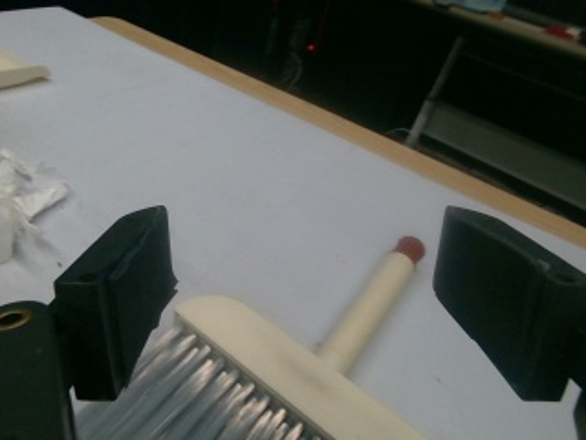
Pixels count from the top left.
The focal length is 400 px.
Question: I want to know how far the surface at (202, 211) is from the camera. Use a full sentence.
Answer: The depth of the surface at (202, 211) is 30.6 cm.

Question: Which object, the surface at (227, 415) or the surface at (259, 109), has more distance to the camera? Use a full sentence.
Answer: Comparing the surface at (227, 415) with the surface at (259, 109), the object at greater depth is the surface at (259, 109).

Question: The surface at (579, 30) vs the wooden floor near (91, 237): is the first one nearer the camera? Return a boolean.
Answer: The camera can't see the wooden floor from here.

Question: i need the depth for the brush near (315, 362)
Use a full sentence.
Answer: The distance from the camera to the brush near (315, 362) is 22.4 cm.

